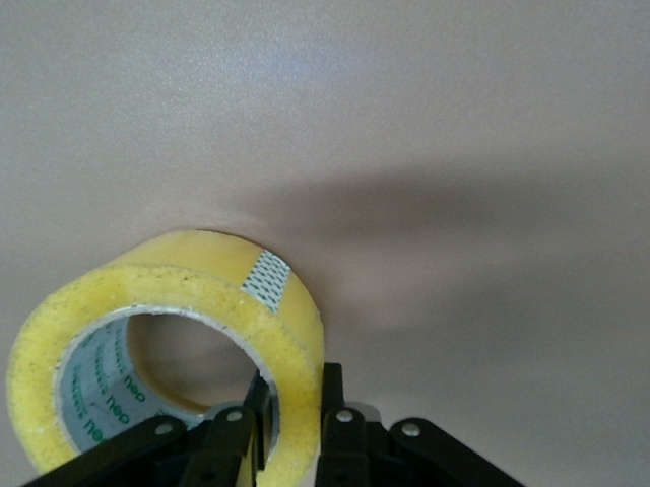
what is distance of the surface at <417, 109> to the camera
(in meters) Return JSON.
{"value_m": 0.159}
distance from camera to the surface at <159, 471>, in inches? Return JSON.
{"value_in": 4.1}
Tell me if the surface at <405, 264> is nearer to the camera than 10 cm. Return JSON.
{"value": false}
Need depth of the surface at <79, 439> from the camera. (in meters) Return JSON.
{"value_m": 0.138}
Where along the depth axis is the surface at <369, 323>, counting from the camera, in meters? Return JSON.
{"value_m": 0.185}
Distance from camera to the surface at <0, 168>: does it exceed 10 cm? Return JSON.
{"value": true}
